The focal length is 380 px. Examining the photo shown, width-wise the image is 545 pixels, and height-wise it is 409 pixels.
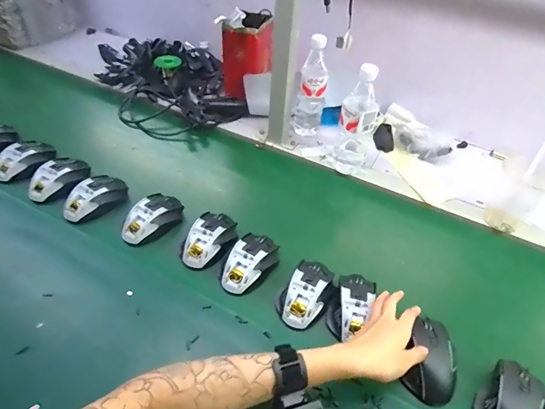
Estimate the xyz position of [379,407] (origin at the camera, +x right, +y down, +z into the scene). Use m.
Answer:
(0.135, 0.255, 0.477)

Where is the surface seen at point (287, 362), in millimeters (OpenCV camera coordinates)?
(17, 173, 419)

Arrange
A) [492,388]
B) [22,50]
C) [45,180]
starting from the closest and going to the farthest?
1. [492,388]
2. [45,180]
3. [22,50]

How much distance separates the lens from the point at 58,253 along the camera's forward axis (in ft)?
2.075

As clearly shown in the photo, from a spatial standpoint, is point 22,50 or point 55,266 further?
point 22,50

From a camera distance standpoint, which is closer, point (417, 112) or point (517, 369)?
point (517, 369)

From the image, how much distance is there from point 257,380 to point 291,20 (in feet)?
1.938

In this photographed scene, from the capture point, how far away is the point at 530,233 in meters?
0.709

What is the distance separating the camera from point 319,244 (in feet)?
2.704

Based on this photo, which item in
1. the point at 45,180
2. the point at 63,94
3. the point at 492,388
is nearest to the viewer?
the point at 492,388

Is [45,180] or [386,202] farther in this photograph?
[386,202]

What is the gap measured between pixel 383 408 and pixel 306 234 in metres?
0.396

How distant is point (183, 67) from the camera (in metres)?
1.014

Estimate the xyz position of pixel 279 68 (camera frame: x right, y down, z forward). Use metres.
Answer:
(0.014, -0.273, 0.767)

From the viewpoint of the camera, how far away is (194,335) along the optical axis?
536 mm

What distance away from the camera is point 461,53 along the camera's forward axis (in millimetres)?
830

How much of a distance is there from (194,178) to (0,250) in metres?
0.351

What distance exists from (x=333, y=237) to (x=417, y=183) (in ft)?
0.705

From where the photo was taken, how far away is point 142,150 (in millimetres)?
881

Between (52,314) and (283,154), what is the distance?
0.523 m

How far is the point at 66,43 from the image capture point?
125.3cm

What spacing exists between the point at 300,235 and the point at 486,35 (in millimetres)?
577

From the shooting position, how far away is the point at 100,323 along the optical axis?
541 millimetres
